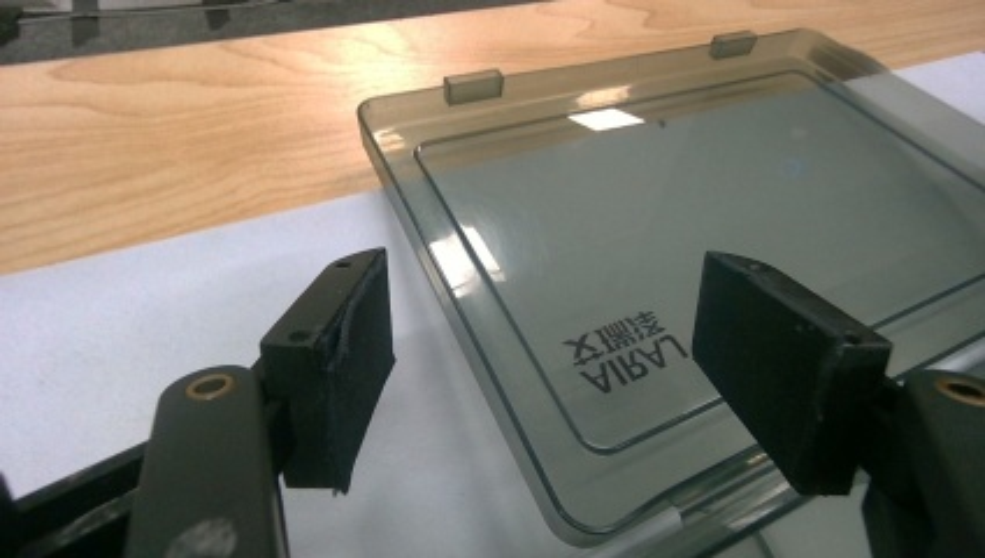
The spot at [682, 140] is 0.023 metres above the work surface.
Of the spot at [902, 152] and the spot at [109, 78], the spot at [902, 152] is higher.
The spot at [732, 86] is 0.021 metres above the work surface.
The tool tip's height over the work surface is 0.044 metres.
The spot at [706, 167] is 0.024 metres above the work surface.
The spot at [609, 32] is 0.000 metres above the work surface.
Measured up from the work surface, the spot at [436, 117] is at 0.021 metres.
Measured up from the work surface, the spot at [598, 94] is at 0.020 metres.
